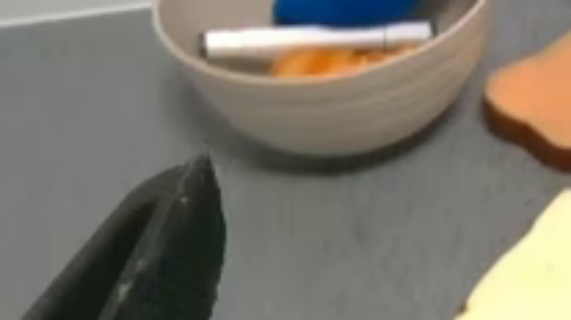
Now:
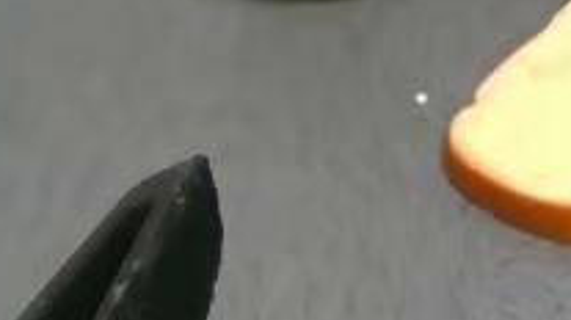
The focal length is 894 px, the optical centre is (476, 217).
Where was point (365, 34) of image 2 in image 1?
[364, 216]
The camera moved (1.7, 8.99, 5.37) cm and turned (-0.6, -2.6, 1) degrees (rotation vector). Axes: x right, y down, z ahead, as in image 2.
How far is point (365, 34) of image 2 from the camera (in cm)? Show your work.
In image 1: (364, 216)
Lens distortion: small
Corrected for the turn = (364, 216) rotated by (0.6, 2.6, -1) degrees = (405, 208)
Parallax in y = 208 - 34 = 174 px
Pixels from centre = 208 - 217 = -9 px
Depth = (focal length * move down - pixels from centre * move ahead) / parallax = (894 * 8.99 - (-9) * 5.37) / 174 = (8037.06 - (-48.33)) / 174 = 8085.39 / 174 = 46.5 cm
